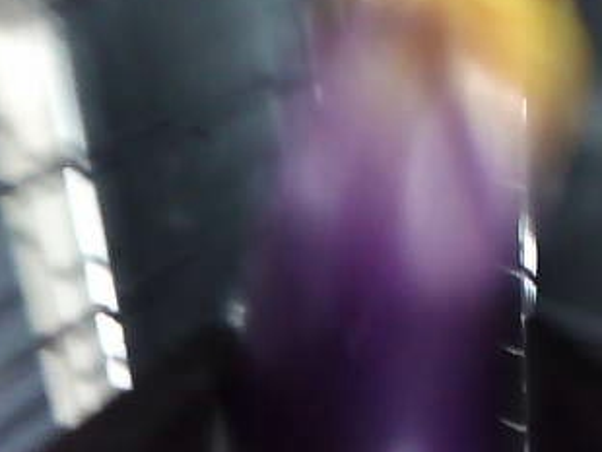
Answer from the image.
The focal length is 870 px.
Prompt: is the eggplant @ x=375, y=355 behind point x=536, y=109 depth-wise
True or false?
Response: False.

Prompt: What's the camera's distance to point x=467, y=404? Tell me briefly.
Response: The camera is 10.5 cm from point x=467, y=404.

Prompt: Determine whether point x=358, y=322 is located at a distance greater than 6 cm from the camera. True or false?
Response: True.

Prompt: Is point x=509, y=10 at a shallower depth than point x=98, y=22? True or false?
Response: True.

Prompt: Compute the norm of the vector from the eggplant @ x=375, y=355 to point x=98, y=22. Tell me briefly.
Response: Looks like 12.3 cm.

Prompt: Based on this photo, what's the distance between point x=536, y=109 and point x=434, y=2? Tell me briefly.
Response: Straight line: 15.8 cm.

